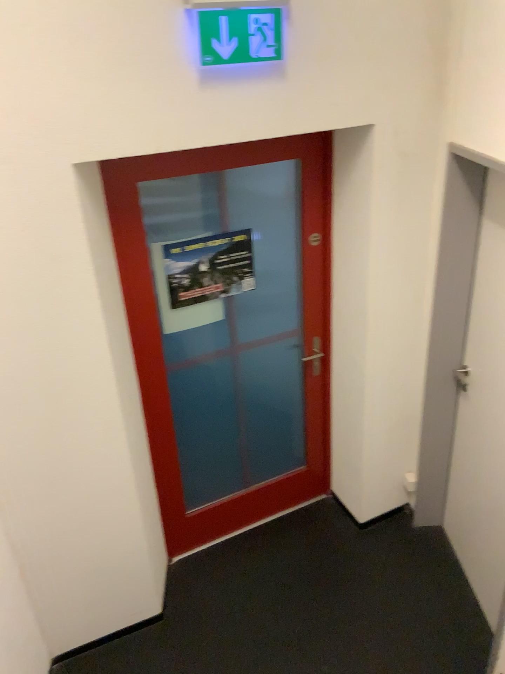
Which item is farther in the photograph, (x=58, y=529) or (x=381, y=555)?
(x=381, y=555)

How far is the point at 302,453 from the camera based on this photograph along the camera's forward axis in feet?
10.5

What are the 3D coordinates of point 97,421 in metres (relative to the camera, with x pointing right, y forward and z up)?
(-0.59, 2.13, -0.35)

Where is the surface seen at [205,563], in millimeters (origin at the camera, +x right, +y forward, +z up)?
(-243, 2932, -1226)

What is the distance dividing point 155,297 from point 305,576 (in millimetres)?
1599

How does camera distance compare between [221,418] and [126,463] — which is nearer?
[126,463]

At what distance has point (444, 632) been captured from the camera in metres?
2.50

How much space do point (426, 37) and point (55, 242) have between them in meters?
1.59

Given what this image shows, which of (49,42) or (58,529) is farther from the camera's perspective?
(58,529)

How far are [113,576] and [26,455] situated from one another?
2.57ft

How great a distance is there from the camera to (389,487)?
3.05 meters

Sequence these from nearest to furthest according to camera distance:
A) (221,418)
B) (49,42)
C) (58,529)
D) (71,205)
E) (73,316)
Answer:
(49,42)
(71,205)
(73,316)
(58,529)
(221,418)

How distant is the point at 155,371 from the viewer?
2.56m

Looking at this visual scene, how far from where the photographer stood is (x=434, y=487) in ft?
9.38

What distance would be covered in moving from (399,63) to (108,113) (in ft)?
3.78

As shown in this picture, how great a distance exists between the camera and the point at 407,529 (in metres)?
3.05

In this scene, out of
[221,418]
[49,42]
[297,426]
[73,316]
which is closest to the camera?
[49,42]

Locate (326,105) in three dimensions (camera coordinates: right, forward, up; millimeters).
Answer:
(276, 2061, 827)

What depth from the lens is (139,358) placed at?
2.47m

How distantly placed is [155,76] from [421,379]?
1.86 metres

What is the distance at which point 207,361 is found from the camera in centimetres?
271

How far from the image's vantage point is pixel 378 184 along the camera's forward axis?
7.54ft

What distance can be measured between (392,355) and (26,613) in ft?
6.45
